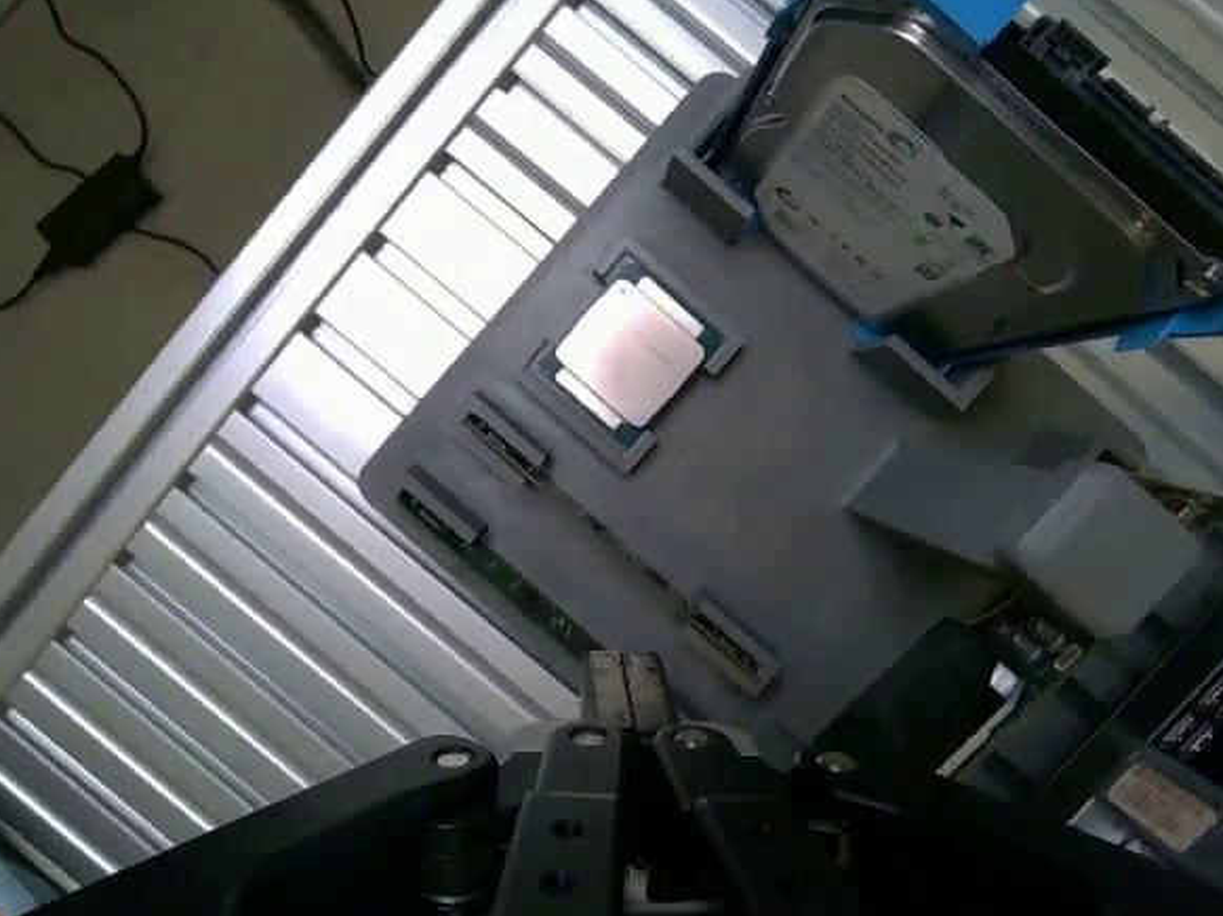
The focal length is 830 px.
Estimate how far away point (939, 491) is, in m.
0.24
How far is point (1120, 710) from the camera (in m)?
0.29
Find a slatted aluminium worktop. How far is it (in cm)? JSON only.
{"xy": [430, 262], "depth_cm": 31.7}
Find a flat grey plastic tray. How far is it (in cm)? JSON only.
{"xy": [790, 498], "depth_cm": 30.7}
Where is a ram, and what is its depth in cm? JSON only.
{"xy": [537, 596], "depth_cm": 31.2}
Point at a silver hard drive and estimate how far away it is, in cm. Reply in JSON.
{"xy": [916, 182], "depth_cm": 19.8}
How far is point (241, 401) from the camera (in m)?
0.33
